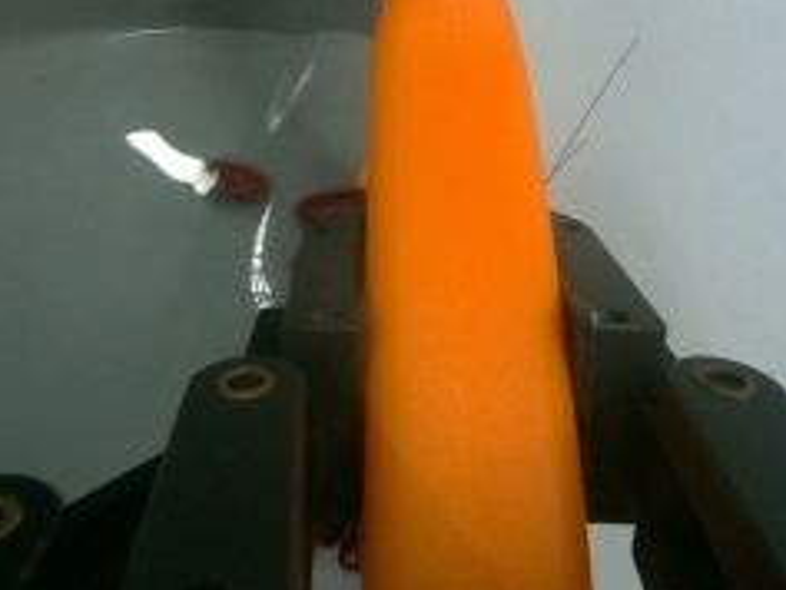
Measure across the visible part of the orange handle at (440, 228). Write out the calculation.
Physical size ≈ 2.2 cm
Opposite edges: (369, 228), (548, 228)
Size in the image = 548 − 369 = 179 px
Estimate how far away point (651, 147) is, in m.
0.177
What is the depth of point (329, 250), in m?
0.096
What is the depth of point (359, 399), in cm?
7.9
